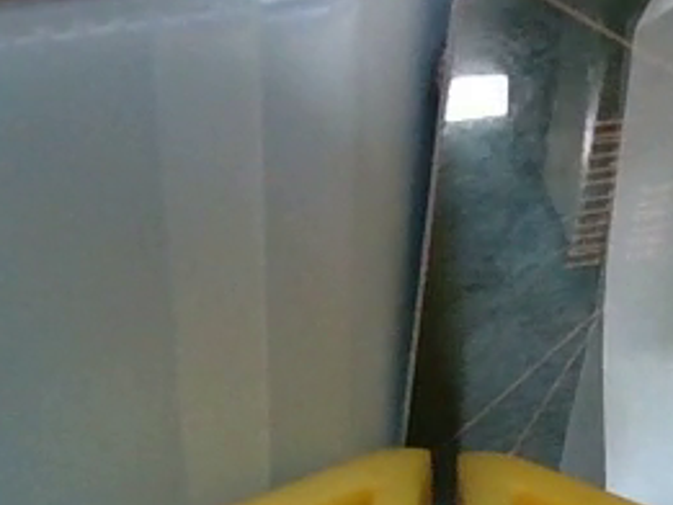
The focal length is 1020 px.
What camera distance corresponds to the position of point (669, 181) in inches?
3.46

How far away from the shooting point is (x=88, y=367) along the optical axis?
80 mm

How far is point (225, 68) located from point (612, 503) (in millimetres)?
44

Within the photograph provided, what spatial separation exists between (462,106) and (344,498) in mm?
32

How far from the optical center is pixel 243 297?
82mm

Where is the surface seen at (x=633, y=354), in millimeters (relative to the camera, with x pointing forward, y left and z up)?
(97, -29, -10)

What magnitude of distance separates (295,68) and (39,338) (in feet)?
0.089

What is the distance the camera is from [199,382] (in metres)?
0.085

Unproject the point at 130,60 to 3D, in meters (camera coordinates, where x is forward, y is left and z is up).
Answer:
(0.069, 0.014, 0.013)

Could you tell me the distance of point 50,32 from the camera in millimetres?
66

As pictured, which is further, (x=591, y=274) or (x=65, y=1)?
(x=591, y=274)

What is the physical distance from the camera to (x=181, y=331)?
0.081 meters

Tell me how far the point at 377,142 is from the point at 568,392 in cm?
3.4

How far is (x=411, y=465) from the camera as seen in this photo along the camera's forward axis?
87 mm

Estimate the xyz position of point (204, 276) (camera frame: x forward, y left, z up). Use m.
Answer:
(0.080, 0.010, -0.002)

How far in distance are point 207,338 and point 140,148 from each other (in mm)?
18

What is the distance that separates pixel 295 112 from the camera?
75mm

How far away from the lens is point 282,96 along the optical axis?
0.244 feet

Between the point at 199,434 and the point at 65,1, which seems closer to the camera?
the point at 65,1
